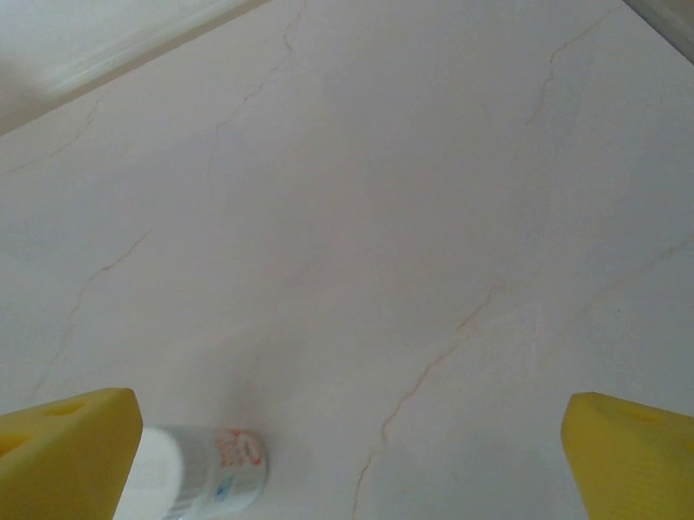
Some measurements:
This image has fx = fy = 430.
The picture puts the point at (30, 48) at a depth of 41.5 cm.
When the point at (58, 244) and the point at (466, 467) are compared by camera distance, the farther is the point at (58, 244).
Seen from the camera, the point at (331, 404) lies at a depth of 25.1 cm.
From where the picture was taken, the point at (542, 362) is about 23.0 cm away.
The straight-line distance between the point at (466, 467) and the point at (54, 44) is 51.7 cm.
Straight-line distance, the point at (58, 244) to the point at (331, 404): 28.8 cm.
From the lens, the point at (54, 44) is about 42.0 cm away.
